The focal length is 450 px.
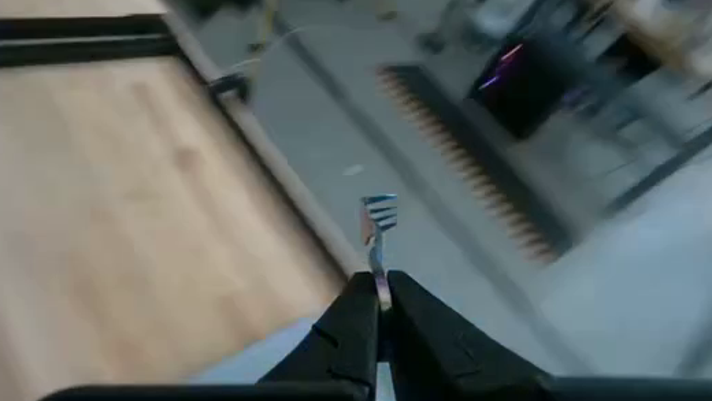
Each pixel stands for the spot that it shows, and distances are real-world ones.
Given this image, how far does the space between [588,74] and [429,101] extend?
2.944ft

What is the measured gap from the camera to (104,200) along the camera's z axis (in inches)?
19.39

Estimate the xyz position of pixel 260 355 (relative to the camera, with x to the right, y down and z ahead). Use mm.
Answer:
(-95, 155, 434)

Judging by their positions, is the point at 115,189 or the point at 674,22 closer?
the point at 115,189

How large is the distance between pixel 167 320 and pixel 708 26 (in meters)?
3.394

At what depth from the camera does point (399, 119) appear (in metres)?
2.445

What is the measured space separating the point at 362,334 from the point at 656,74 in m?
3.659

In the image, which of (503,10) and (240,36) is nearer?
(240,36)

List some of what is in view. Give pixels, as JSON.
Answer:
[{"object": "fork", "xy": [377, 227]}]

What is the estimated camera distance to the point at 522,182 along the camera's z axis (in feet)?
8.308

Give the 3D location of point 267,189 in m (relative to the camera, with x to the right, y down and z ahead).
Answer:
(-0.121, -0.015, 0.601)

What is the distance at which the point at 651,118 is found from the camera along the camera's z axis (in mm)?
3117

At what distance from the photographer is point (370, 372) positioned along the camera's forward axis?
0.200 ft

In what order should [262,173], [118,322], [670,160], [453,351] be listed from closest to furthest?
1. [453,351]
2. [118,322]
3. [262,173]
4. [670,160]

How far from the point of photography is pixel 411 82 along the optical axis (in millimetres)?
2767

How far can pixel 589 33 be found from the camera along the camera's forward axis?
9.199 ft

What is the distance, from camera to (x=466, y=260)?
6.396 feet

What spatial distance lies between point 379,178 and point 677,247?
6.661 ft
